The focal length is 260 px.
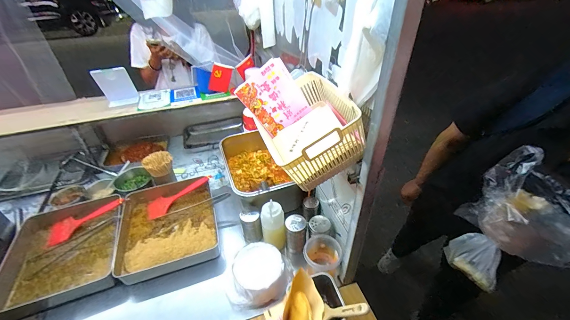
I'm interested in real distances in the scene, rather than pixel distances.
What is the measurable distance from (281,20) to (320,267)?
0.759m

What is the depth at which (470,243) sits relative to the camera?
0.639m

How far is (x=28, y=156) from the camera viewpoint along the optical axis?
3.728 ft

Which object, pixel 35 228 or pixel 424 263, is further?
pixel 424 263

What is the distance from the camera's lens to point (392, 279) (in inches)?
63.05

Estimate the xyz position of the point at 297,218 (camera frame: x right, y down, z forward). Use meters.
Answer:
(0.035, 0.171, 0.775)

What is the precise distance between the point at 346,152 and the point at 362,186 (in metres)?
0.073

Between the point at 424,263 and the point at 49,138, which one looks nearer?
the point at 49,138

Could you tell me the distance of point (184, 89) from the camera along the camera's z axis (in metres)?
1.181

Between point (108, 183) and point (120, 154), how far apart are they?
9.02 inches

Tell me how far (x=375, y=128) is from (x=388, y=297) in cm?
152.5

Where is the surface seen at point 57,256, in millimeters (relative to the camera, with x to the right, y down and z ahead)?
(-694, 294, 804)

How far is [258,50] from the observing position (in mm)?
1194

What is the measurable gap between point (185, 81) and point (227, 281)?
1156mm

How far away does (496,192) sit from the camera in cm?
52.6

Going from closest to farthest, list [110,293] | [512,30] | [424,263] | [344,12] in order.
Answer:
[344,12] → [512,30] → [110,293] → [424,263]

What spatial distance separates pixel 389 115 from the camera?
0.408 metres

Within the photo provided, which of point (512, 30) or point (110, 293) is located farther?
point (110, 293)

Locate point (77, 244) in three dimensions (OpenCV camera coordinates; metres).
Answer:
(-0.652, 0.264, 0.826)

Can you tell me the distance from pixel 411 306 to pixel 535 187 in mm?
1224

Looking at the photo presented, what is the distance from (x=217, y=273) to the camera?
0.749m

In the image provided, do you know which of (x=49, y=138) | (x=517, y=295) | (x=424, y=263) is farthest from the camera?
(x=424, y=263)

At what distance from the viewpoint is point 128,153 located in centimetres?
118.8
